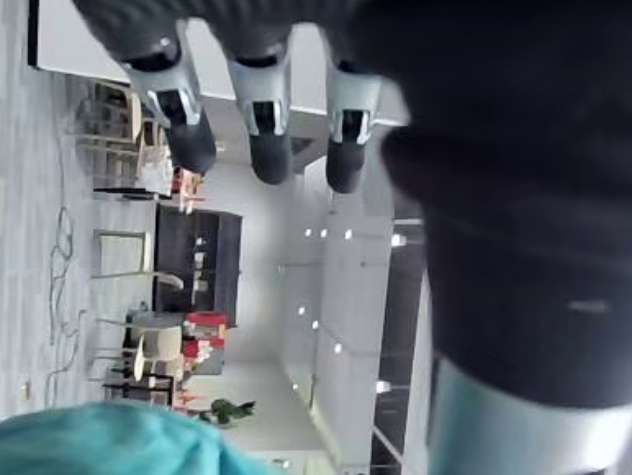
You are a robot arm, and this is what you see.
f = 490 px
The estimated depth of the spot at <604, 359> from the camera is 6.2 cm.
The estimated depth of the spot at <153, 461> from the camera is 10.0 cm.
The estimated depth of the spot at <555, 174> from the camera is 5.4 cm.
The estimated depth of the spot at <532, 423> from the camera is 6.9 cm.
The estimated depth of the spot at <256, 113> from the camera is 16.3 cm.
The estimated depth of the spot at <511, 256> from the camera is 6.0 cm.
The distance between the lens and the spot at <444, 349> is 7.1 cm.
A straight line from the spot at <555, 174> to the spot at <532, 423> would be 3.8 cm long.
